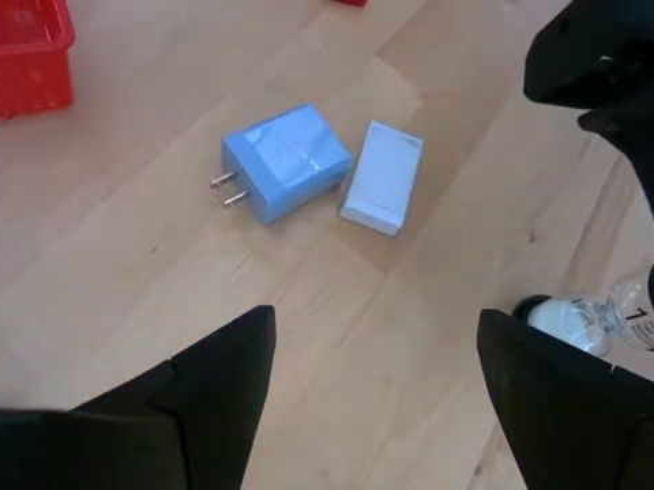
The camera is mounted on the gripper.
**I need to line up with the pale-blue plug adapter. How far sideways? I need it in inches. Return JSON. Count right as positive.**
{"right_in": -1.4}

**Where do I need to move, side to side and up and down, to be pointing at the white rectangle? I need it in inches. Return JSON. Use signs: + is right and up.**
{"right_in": 0.6, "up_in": 0.3}

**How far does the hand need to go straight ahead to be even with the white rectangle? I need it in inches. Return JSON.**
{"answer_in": 6.2}

